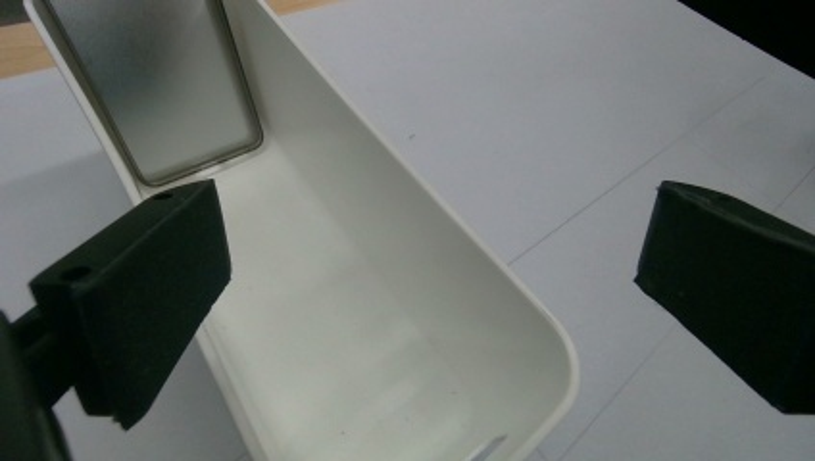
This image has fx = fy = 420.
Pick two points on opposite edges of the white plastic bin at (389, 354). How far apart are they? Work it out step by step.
Real size ≈ 9.7 cm
Opposite edges: (215, 376), (424, 185)
Size in the image = √((424 − 215)² + (376 − 185)²) = 283 px
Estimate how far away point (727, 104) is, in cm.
41.6
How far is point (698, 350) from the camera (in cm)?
25.2
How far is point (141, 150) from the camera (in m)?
0.239
